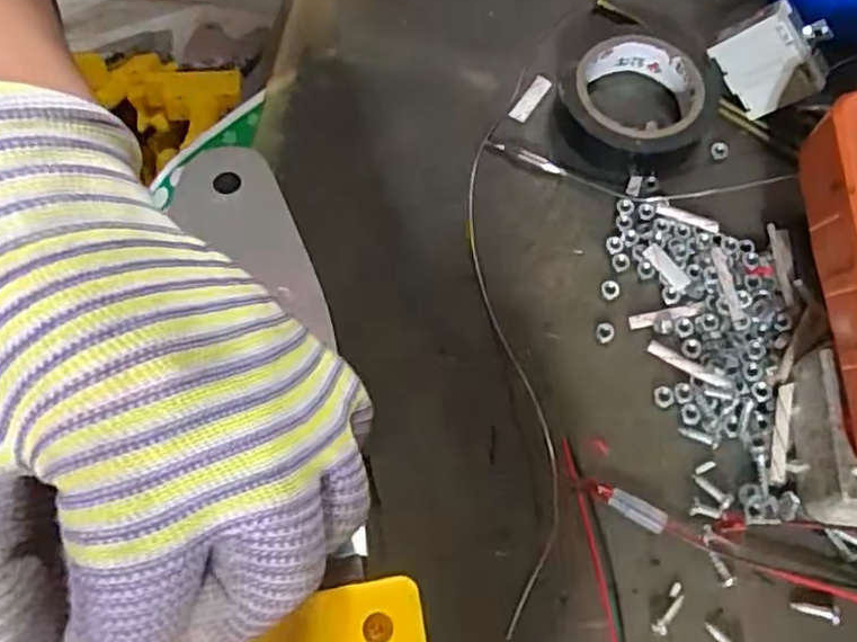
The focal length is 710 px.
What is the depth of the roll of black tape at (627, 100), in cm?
29.1
